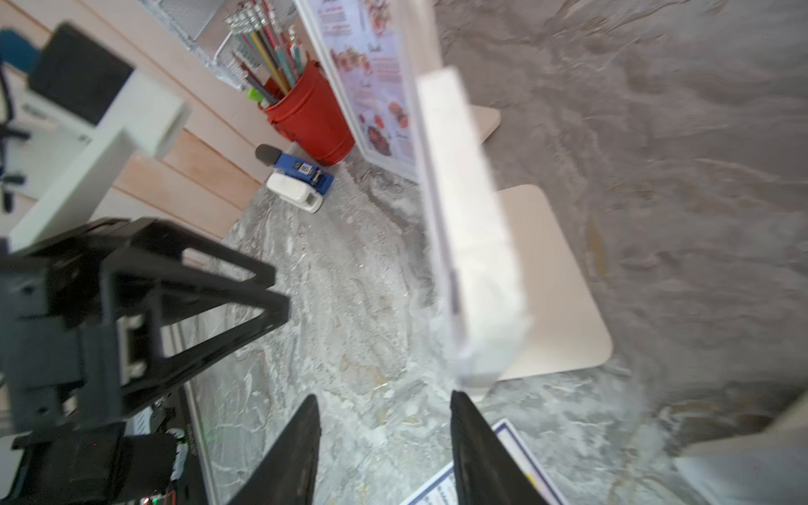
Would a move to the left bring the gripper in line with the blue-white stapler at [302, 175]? yes
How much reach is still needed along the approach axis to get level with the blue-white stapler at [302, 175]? 35.9 cm
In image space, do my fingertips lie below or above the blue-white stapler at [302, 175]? below
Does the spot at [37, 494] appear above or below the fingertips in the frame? below
